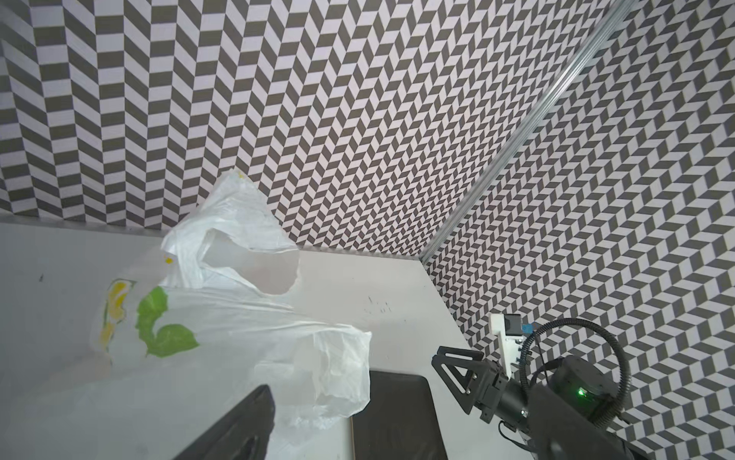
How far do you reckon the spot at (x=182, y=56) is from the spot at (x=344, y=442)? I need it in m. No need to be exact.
roughly 0.61 m
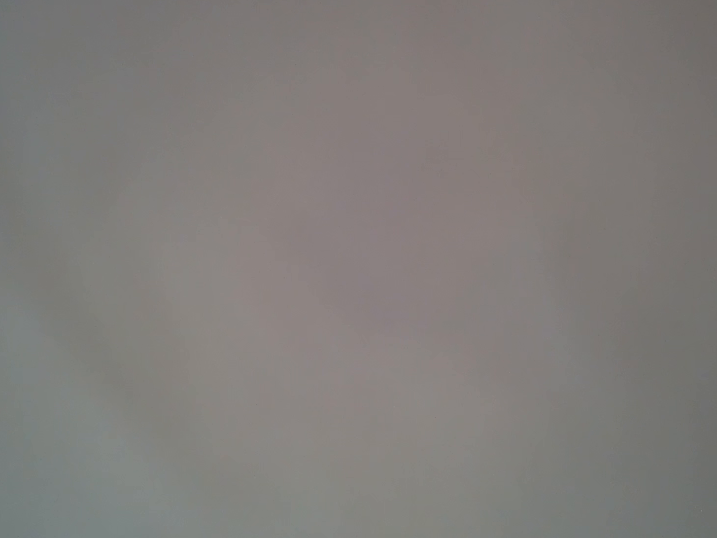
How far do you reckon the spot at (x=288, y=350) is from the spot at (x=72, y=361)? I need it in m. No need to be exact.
roughly 0.13 m
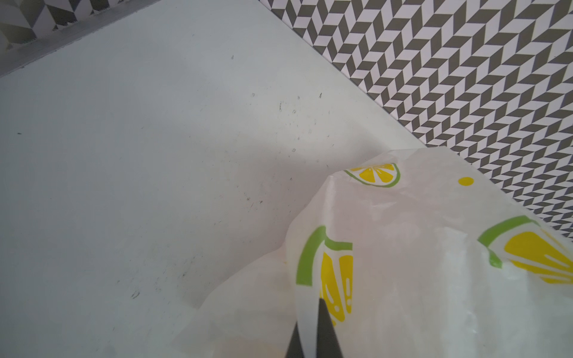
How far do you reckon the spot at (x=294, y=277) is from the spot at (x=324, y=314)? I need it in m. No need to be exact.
roughly 0.02 m
